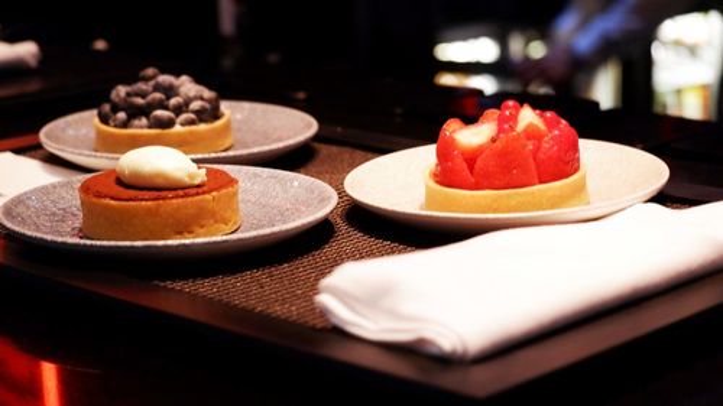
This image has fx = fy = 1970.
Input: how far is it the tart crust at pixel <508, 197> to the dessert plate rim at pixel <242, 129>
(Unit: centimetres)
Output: The segment joining the tart crust at pixel <508, 197> and the dessert plate rim at pixel <242, 129> has a length of 31.6 centimetres.
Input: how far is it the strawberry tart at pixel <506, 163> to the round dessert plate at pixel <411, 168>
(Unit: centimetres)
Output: The segment joining the strawberry tart at pixel <506, 163> and the round dessert plate at pixel <411, 168> has a length of 11.0 centimetres.
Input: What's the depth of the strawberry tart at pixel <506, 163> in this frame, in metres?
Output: The camera sees the strawberry tart at pixel <506, 163> at a depth of 0.972 metres.
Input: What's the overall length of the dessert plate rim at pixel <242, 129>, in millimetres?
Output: A ruler laid along the dessert plate rim at pixel <242, 129> would read about 170 millimetres.
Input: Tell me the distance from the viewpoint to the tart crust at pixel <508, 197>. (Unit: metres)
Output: Seen from the camera, the tart crust at pixel <508, 197> lies at a depth of 0.972 metres.
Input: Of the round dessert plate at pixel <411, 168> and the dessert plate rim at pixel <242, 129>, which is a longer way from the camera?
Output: Of the round dessert plate at pixel <411, 168> and the dessert plate rim at pixel <242, 129>, the more distant from the viewpoint is the dessert plate rim.
